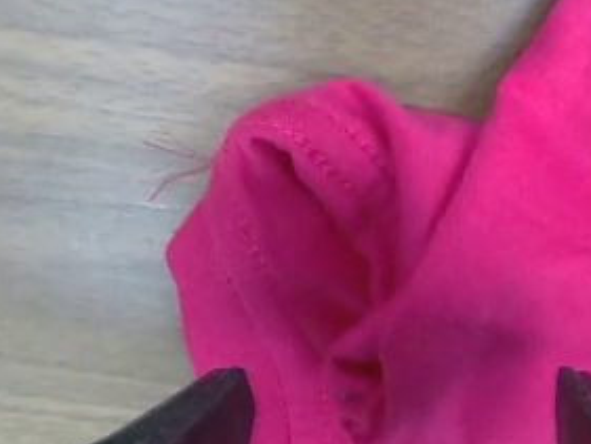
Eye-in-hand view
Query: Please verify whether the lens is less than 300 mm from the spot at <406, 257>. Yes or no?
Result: Yes
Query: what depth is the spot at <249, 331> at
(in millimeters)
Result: 180 mm
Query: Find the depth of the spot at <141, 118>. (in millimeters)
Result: 174 mm
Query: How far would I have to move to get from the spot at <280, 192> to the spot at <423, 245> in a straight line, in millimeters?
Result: 31 mm
